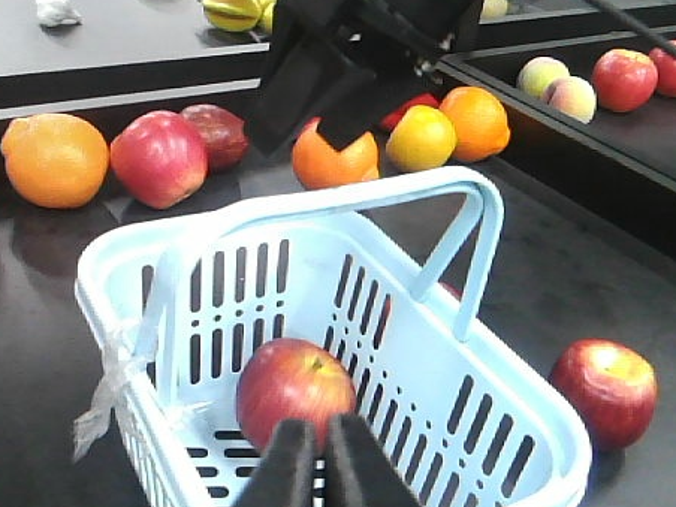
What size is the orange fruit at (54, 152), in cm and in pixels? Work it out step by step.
Real span ≈ 8.9 cm
Opposite edges: (54, 114), (54, 208)
Span in pixels = 208 − 114 = 94 px
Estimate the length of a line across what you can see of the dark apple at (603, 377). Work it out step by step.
Real span ≈ 7.9 cm
Opposite edges: (578, 340), (642, 435)
Span in pixels = √((642 − 578)² + (435 − 340)²) = 115 px
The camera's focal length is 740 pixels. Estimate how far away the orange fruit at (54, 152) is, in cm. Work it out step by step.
Distance = focal length × real span ÷ span in pixels = 740 × 8.9 ÷ 94 = 70.1 cm
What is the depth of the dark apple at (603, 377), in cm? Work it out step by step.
Distance = focal length × real span ÷ span in pixels = 740 × 7.9 ÷ 115 = 50.8 cm
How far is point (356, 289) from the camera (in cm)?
54.1
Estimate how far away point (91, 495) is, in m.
0.469
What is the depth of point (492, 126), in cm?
89.3
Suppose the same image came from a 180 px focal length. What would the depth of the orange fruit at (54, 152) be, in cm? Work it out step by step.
Distance = focal length × real span ÷ span in pixels = 180 × 8.9 ÷ 94 = 17.0 cm
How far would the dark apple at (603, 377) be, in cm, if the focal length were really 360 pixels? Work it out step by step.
Distance = focal length × real span ÷ span in pixels = 360 × 7.9 ÷ 115 = 24.7 cm
